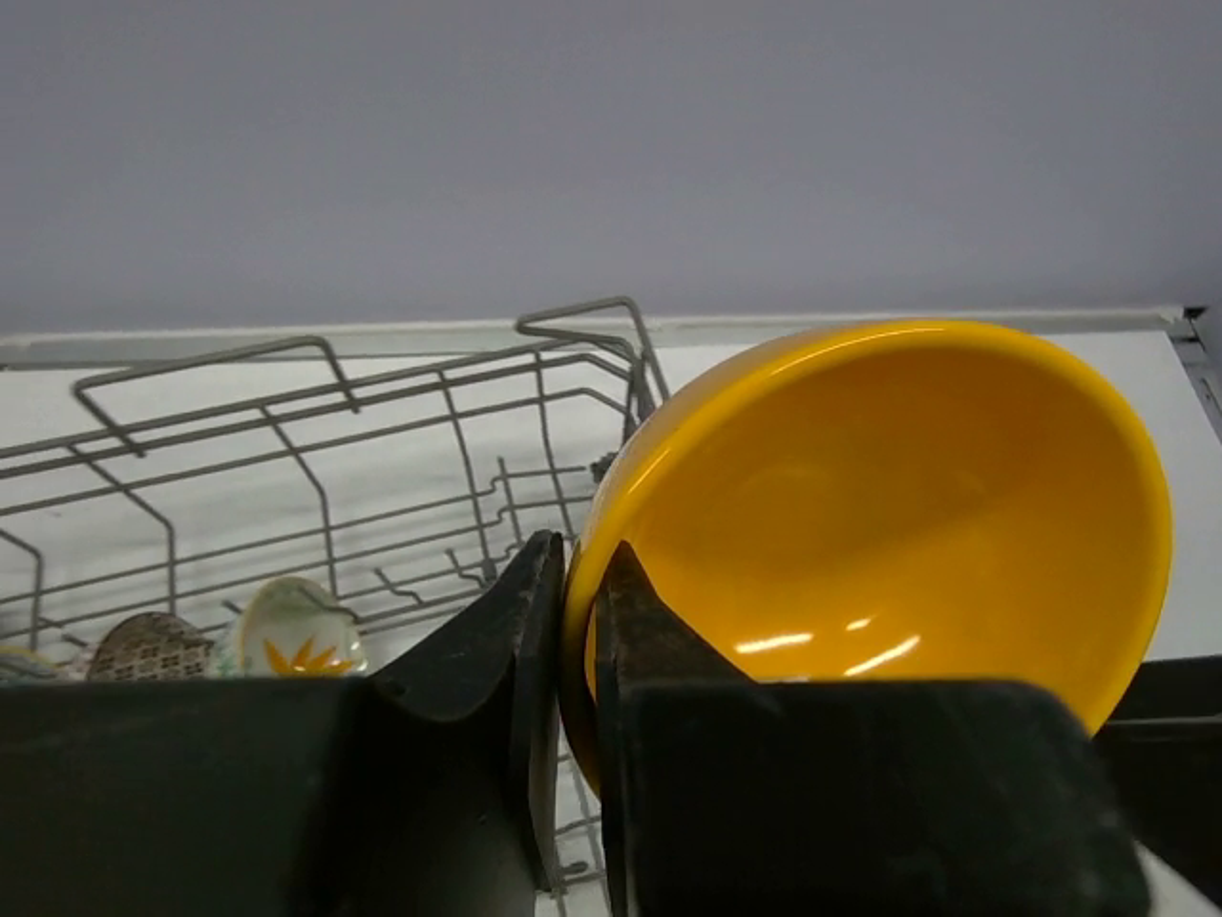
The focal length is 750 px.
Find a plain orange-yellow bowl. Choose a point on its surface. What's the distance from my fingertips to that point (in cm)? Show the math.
Where the fingertips would meet: pixel (586, 550), depth ≈ 14.9 cm
Plain orange-yellow bowl: pixel (905, 497), depth ≈ 16.5 cm
Forward = object depth - fingertip depth = 16.5 - 14.9 = 1.6 cm
Right of the fingertips ≈ 7.0 cm
Down from the fingertips ≈ -1.0 cm
Distance = sqrt(forward^2 + right^2 + down^2) = sqrt(1.6^2 + 7.0^2 + (-1.0)^2) = 7.2 cm
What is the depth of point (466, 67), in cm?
44.3
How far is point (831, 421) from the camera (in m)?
0.157
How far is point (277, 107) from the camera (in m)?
0.458
